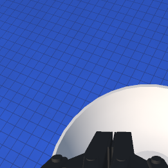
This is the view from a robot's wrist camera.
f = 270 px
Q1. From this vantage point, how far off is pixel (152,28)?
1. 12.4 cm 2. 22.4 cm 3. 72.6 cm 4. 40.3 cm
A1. 4

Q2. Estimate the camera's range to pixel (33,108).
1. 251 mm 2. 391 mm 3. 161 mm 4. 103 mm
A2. 2

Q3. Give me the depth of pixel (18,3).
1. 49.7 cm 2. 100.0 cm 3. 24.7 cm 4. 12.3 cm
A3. 1

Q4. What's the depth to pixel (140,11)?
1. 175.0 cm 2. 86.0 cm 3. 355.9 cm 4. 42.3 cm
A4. 4

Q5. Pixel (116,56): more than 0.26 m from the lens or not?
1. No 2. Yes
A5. 2

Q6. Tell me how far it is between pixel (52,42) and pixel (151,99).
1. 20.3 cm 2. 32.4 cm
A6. 1

